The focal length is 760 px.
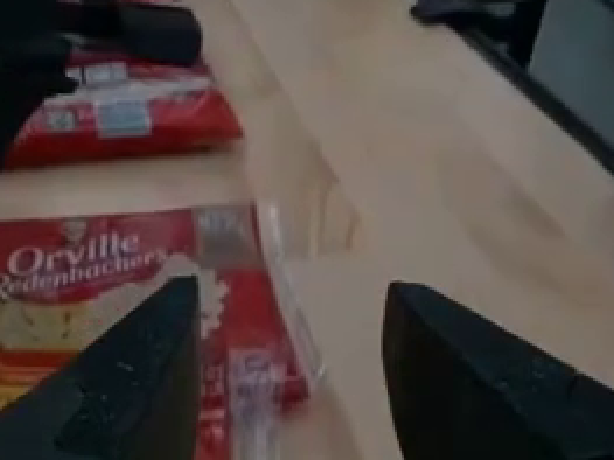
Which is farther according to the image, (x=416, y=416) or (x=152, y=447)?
(x=416, y=416)

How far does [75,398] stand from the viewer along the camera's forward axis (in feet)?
0.224

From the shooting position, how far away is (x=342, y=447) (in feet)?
0.860

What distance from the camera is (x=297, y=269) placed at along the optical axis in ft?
1.098

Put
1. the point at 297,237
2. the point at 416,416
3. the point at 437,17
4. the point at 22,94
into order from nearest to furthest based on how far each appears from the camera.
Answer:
the point at 416,416 < the point at 22,94 < the point at 297,237 < the point at 437,17

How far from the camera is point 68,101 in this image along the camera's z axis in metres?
0.403

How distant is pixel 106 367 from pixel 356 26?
0.520 m

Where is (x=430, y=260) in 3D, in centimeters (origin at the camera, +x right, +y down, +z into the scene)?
(5.5, 1.3, 34.9)

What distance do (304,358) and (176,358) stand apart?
21.2 cm

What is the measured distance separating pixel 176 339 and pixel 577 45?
2703 mm

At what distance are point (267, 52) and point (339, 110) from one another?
0.292 ft

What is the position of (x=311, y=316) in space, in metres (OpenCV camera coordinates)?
(0.001, 0.035, 0.311)

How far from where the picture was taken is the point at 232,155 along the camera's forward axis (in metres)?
0.404

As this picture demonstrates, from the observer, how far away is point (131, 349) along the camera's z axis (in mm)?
80

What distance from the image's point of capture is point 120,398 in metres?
0.069

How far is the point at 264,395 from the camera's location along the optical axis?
265 mm

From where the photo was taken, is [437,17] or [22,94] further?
[437,17]

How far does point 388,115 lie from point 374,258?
13.7 cm

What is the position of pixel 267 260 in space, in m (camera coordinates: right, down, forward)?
(-0.018, 0.013, 0.325)

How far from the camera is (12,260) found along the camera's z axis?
0.983 feet

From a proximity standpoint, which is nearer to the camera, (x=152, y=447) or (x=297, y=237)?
(x=152, y=447)

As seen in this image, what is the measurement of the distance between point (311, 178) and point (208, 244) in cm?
9.3

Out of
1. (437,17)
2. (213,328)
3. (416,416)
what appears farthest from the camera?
(437,17)
